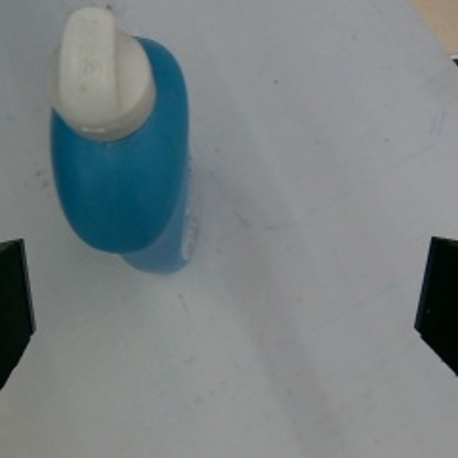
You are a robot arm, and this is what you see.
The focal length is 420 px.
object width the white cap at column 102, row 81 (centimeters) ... 3.3
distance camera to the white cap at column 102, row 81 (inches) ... 4.6
